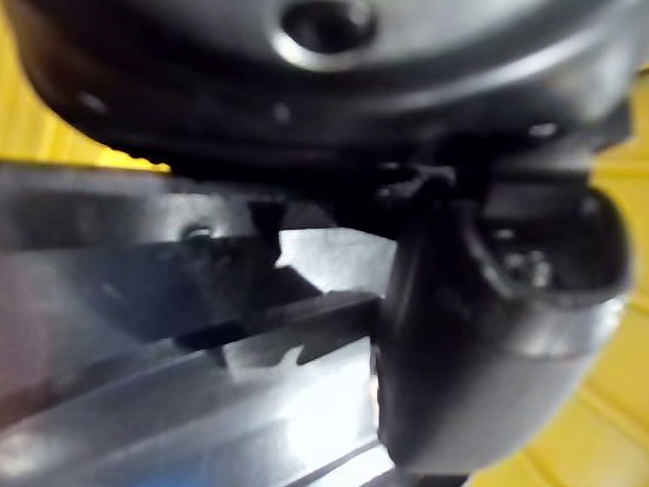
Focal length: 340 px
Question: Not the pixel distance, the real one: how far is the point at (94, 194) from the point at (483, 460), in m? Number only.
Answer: 0.097

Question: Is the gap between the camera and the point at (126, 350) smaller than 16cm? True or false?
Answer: true

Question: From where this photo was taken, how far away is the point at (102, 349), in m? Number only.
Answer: 0.078

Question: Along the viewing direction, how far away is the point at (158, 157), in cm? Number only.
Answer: 6.3

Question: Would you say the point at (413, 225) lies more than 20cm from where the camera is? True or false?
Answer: false

